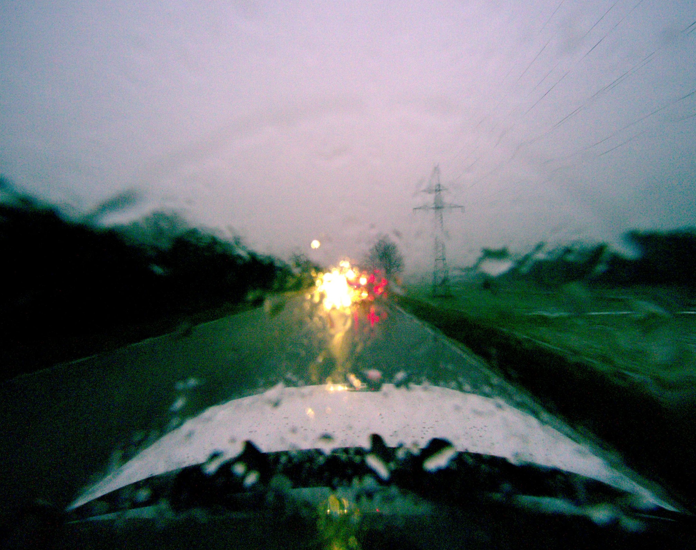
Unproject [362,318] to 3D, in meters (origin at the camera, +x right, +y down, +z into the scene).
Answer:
(1.00, 2.95, 18.78)

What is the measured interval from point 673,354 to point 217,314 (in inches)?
1008

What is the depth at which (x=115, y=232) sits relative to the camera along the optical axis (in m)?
13.0

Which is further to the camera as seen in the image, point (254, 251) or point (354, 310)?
point (254, 251)

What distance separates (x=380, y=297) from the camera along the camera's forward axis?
1858 cm

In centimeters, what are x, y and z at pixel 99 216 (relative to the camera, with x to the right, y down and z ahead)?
(-1126, -261, 1300)

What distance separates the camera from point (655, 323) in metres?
25.5

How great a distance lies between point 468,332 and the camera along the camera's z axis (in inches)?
289

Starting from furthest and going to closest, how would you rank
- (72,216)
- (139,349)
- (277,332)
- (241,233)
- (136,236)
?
(241,233)
(136,236)
(72,216)
(277,332)
(139,349)

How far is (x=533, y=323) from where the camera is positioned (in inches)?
1025

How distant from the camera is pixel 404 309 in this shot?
46.0 ft

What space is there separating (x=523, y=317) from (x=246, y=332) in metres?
32.0

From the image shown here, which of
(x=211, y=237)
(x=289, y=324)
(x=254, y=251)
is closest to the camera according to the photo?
(x=289, y=324)

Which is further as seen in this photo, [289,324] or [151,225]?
[151,225]

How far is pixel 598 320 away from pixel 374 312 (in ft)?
82.3

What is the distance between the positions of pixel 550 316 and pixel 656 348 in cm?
1567

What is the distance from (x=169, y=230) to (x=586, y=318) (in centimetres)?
3902

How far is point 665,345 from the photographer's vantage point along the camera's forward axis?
57.4 ft

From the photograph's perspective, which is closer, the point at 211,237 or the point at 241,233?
the point at 211,237

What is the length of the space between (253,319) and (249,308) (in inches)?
171

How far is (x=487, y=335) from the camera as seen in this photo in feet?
22.0

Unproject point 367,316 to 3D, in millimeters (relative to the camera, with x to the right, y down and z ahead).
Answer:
(1376, 2798, 18656)

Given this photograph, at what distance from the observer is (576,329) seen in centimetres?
2251
